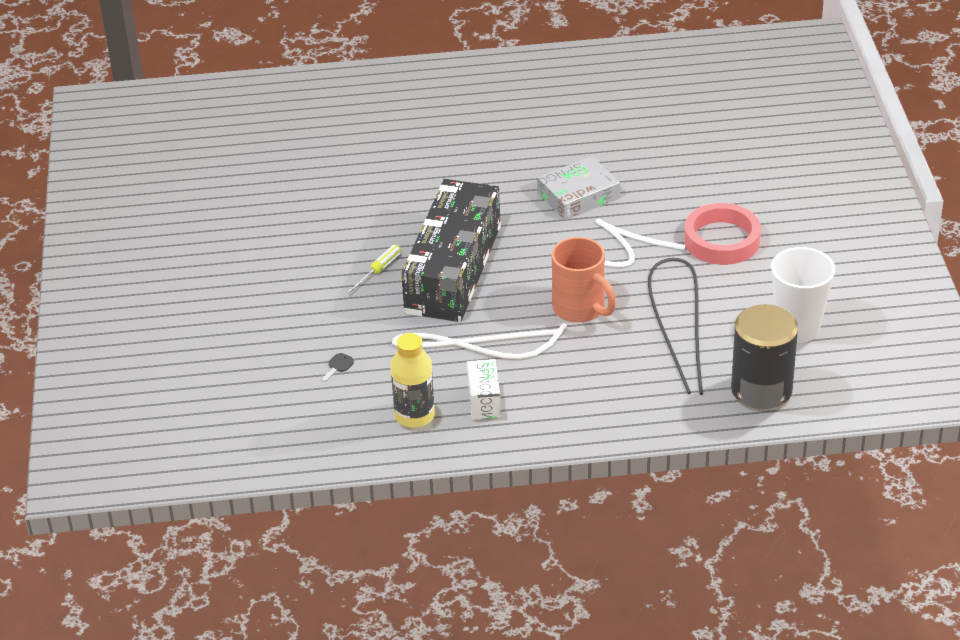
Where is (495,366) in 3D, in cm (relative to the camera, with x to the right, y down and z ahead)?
(1.9, 5.6, 259.8)

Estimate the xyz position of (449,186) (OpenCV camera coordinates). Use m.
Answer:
(-0.040, -0.174, 2.820)

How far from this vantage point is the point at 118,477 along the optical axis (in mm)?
2537

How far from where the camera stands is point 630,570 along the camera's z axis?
11.519ft

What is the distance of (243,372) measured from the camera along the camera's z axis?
2.666 metres

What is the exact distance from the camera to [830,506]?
3.604 meters

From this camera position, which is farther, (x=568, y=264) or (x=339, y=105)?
(x=339, y=105)

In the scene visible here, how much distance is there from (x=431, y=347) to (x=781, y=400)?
43.8 centimetres

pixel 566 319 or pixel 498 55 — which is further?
pixel 498 55

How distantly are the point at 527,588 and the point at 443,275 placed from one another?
94.9 cm

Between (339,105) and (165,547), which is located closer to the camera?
(339,105)

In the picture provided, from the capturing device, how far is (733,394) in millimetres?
2601

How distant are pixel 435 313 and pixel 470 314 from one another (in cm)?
4.5

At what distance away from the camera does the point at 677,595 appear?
136.53 inches

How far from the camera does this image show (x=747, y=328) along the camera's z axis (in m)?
2.533

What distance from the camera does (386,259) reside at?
2798 millimetres

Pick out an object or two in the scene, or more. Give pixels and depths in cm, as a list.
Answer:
- mug (580, 280): 267.0 cm

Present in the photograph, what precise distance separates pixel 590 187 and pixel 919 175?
46.29 inches
